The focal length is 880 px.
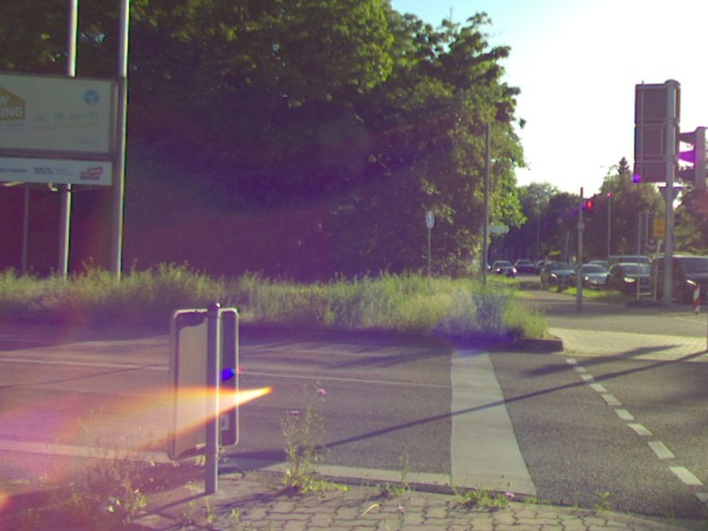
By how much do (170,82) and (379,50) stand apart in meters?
9.70

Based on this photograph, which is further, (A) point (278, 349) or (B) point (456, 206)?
(B) point (456, 206)

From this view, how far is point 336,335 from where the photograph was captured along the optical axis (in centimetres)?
1380

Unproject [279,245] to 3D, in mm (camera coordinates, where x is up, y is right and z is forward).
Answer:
(806, -2923, 37151)

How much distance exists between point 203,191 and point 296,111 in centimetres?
558

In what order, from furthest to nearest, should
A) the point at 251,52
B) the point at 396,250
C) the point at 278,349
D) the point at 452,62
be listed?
the point at 452,62 > the point at 251,52 > the point at 396,250 > the point at 278,349

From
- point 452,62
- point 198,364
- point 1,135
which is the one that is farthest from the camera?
point 452,62

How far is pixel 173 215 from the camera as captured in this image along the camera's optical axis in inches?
1456

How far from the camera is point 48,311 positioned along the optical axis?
16.7m

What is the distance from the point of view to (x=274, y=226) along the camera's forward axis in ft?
125

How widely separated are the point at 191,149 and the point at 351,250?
24.2 ft

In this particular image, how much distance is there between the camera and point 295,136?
36.3 m

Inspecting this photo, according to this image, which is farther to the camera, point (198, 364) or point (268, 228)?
point (268, 228)

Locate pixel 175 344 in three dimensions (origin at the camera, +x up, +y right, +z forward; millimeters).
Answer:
(-1129, -2579, 13926)

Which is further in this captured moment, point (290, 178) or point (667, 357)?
point (290, 178)

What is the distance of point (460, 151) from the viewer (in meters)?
37.1

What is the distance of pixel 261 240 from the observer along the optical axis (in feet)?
116

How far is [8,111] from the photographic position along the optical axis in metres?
18.6

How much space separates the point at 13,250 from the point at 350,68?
642 inches

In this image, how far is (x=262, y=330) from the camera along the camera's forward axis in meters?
14.4

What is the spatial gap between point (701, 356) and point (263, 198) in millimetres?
27161

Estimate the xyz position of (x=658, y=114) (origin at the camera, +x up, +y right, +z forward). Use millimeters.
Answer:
(4970, 10335, 28632)

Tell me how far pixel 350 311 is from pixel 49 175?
7.48m
